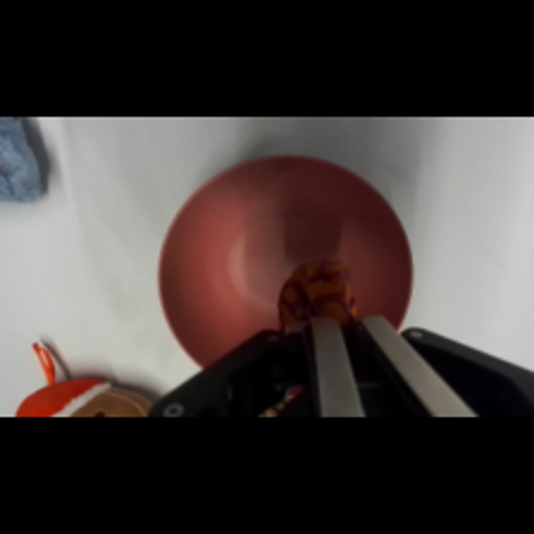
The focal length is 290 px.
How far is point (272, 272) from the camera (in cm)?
24.4
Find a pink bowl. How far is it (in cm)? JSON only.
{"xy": [256, 244], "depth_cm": 23.7}
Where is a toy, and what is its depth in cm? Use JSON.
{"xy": [84, 396], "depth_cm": 24.8}
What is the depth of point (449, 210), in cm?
23.7
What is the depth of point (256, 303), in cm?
24.9
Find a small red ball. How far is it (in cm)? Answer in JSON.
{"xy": [313, 287], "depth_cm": 13.9}
